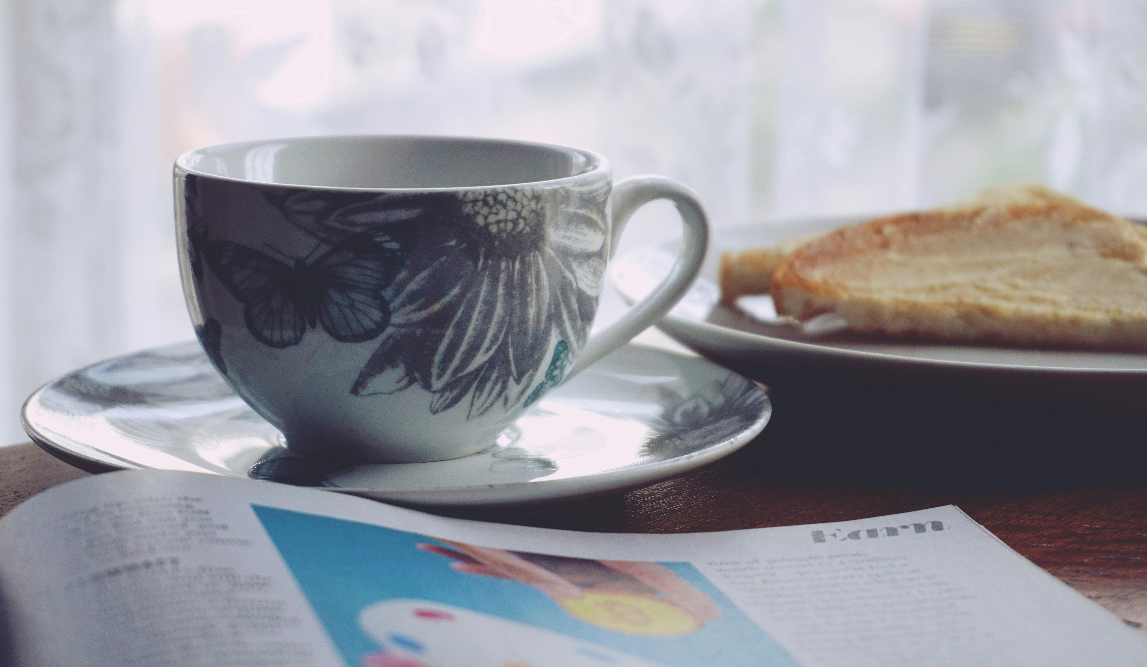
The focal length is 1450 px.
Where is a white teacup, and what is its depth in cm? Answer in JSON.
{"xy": [408, 283], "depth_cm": 28.0}
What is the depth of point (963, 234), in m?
0.418
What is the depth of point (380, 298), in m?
0.280
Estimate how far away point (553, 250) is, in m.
0.295
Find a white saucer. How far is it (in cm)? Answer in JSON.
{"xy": [522, 469], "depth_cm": 29.8}
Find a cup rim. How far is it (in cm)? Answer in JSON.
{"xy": [591, 155], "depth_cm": 32.9}
